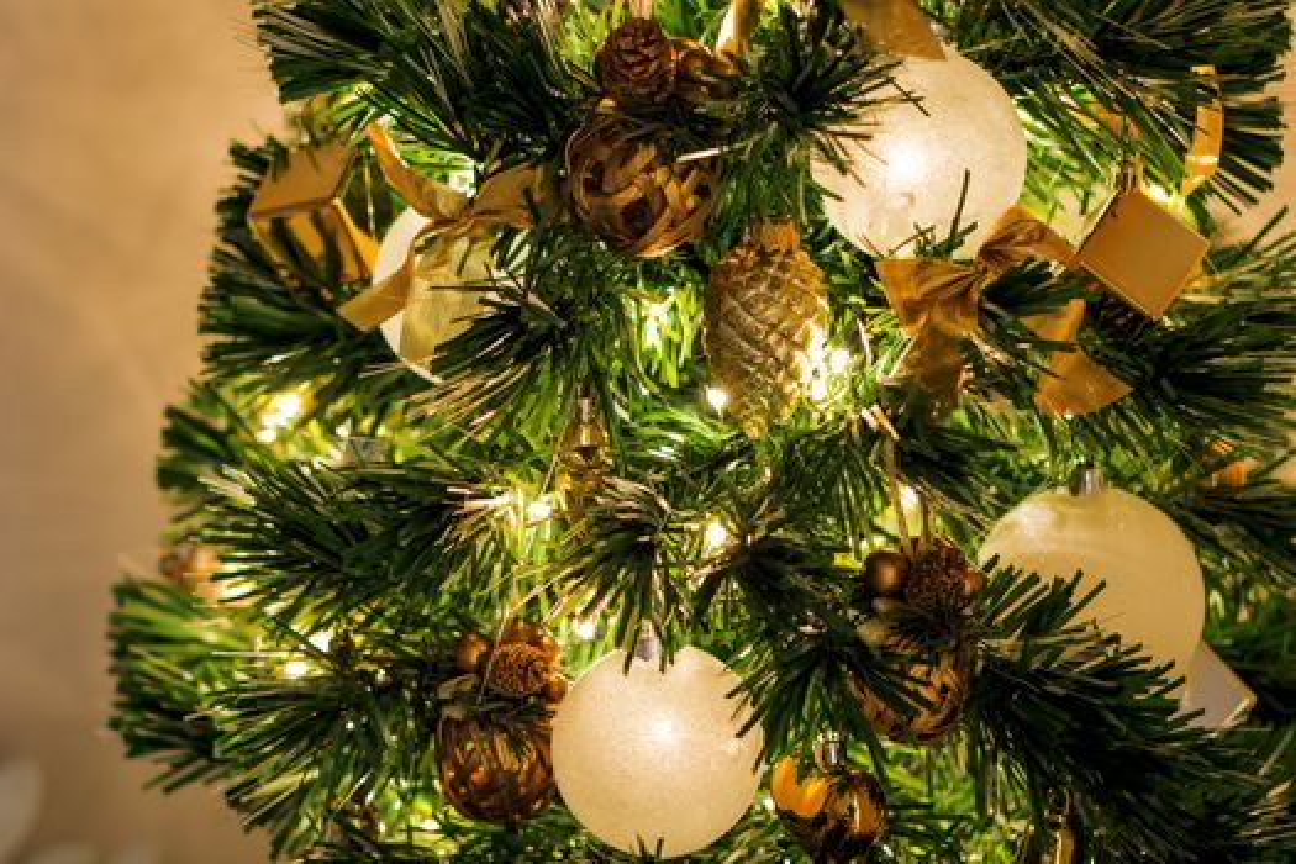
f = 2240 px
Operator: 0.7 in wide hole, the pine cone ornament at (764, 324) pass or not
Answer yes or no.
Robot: No
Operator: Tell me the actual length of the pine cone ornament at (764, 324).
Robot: Approximately 2.5 in
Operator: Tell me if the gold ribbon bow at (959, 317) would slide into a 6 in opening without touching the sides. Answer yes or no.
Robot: Yes
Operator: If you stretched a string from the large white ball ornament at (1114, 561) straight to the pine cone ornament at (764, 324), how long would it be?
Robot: Approximately 5.4 in
